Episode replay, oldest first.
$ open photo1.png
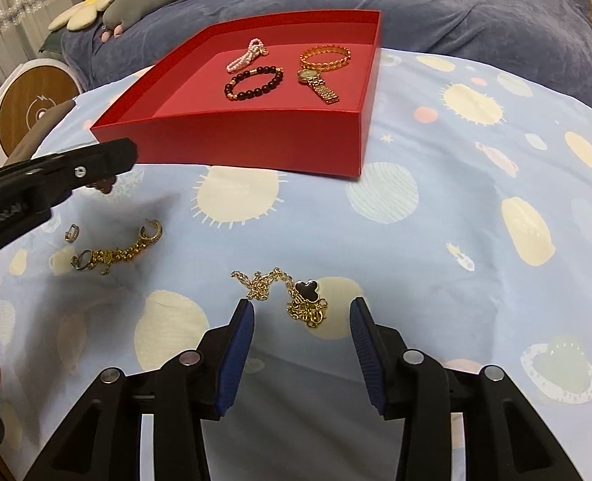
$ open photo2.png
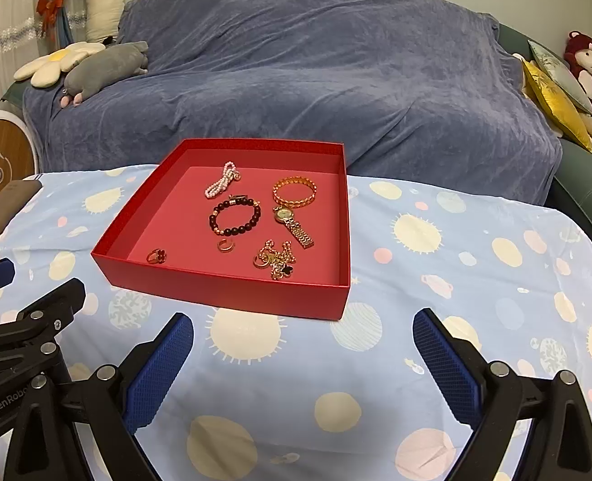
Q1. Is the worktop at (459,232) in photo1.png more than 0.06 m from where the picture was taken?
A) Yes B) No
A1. A

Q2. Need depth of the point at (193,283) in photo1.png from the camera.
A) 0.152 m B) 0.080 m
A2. A

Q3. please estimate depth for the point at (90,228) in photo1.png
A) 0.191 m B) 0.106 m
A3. A

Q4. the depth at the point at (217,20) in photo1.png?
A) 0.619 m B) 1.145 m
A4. A

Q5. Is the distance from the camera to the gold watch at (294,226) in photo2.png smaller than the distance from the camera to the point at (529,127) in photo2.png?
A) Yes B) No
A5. A

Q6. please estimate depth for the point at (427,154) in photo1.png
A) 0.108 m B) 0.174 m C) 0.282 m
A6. B

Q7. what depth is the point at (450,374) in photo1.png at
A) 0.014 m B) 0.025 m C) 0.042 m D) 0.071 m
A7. D

